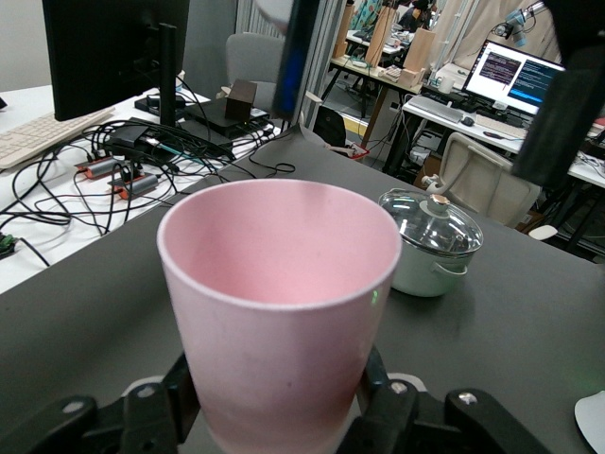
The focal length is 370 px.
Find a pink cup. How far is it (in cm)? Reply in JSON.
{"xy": [280, 265], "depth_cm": 14.9}
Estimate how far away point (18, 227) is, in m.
0.691
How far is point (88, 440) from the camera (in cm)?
10.1
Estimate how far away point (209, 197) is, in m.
0.124
